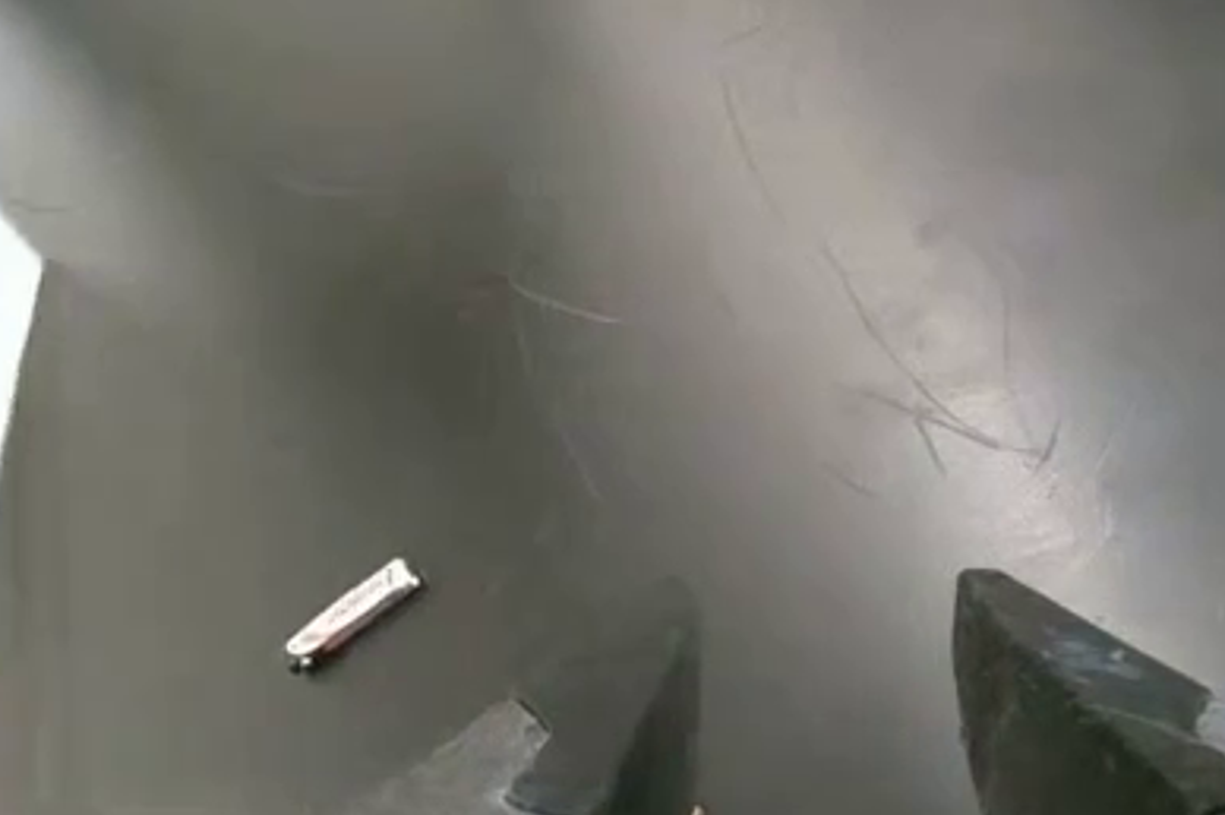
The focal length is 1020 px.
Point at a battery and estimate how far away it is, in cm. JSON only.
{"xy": [389, 582], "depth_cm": 29.6}
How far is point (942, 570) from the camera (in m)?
0.273
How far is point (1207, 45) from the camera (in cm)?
30.7
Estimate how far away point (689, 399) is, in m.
0.301
